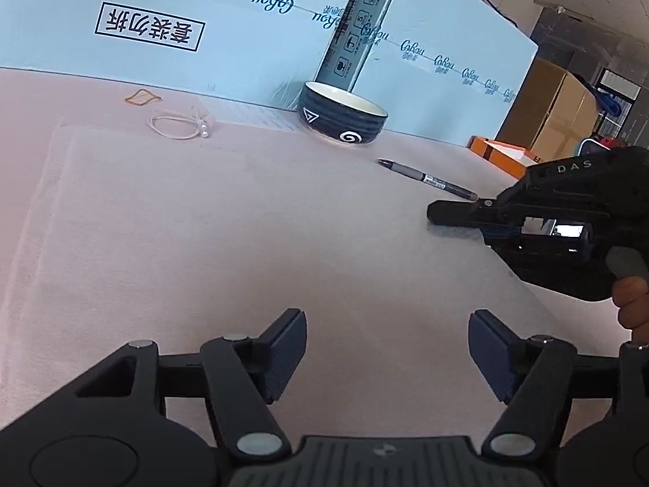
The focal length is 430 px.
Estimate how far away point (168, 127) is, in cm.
36.0
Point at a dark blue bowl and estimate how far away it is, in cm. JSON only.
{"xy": [344, 120], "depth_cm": 49.7}
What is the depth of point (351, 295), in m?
0.25
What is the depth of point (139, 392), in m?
0.07
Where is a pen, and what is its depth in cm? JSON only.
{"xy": [427, 181], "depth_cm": 53.1}
